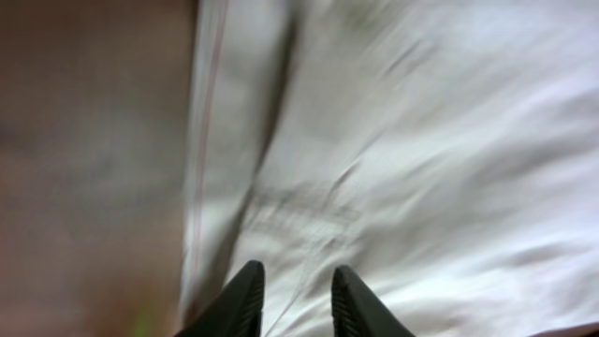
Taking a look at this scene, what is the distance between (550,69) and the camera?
0.166 metres

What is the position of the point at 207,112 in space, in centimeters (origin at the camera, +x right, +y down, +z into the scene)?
(-4.2, -2.6, 13.7)

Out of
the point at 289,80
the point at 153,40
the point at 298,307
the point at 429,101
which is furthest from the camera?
the point at 298,307

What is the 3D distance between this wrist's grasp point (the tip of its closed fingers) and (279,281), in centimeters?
12.8

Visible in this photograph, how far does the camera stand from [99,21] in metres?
0.109

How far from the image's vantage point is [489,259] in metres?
0.261

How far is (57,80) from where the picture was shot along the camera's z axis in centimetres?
11.7

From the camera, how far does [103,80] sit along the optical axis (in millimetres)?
120

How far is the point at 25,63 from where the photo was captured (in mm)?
112

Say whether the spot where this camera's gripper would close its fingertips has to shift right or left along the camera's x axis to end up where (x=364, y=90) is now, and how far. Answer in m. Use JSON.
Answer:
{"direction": "right", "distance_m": 0.032}

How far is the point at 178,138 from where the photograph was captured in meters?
0.140

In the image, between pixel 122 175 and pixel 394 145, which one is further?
pixel 394 145

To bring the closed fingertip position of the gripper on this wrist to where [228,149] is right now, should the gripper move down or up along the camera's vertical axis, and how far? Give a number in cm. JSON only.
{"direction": "up", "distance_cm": 4.4}

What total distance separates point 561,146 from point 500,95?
0.078 metres

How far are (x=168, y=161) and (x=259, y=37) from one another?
0.235ft

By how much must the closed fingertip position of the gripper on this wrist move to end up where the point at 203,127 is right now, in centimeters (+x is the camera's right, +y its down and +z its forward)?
(-4.4, -5.3, 4.5)

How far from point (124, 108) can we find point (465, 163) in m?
0.191

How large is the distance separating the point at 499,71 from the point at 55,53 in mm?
203

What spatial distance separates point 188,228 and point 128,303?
0.074 m

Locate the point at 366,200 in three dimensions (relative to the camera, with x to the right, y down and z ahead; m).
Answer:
(0.041, 0.019, 0.189)

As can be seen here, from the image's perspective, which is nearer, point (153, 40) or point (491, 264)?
point (153, 40)

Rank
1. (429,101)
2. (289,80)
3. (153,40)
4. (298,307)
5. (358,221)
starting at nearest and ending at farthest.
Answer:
(153,40)
(289,80)
(429,101)
(358,221)
(298,307)

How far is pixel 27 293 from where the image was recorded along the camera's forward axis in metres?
0.171

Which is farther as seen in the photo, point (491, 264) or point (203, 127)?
point (491, 264)

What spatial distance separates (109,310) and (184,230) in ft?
0.271

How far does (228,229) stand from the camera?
178 millimetres

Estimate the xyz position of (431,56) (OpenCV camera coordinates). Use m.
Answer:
(0.064, -0.055, 0.147)
